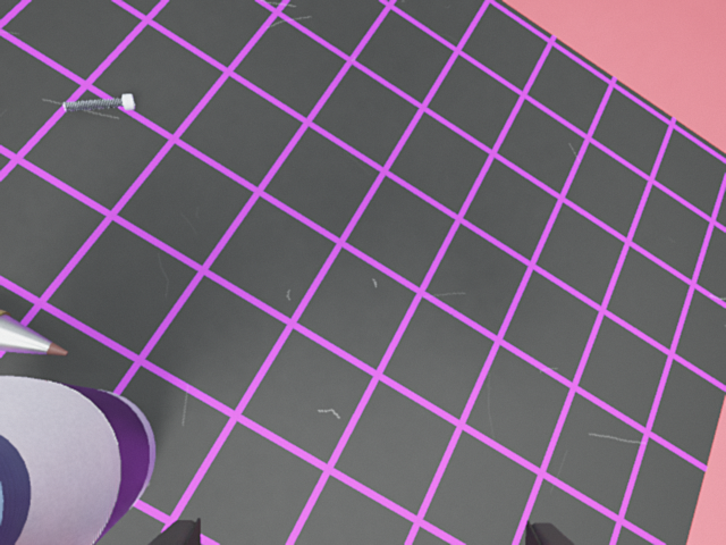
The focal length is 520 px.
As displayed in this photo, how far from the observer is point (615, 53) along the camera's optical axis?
30.3cm

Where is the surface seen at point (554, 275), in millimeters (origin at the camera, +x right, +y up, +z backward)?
(93, -1, -254)

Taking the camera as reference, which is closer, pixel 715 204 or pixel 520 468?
pixel 520 468

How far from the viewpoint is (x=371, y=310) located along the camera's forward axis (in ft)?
0.743

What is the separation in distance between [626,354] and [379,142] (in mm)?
157

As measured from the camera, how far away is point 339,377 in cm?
21.6

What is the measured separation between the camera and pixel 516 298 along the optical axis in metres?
0.245

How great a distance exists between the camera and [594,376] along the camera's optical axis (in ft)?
0.805

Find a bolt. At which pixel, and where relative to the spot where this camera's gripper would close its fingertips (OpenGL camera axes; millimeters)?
[101, 103], offset (-108, 137, -85)

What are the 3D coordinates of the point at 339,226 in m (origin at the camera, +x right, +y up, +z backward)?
(-0.010, 0.021, -0.233)

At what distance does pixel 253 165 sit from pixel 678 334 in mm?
225

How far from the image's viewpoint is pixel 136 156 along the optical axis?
21.8 cm

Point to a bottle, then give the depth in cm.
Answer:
[68,461], 10.9 cm

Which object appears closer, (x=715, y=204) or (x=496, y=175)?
(x=496, y=175)

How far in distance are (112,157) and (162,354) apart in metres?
0.085

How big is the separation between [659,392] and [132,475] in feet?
0.766

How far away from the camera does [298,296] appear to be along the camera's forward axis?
0.722 feet

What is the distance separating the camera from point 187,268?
0.212 m

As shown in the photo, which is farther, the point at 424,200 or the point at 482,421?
the point at 424,200
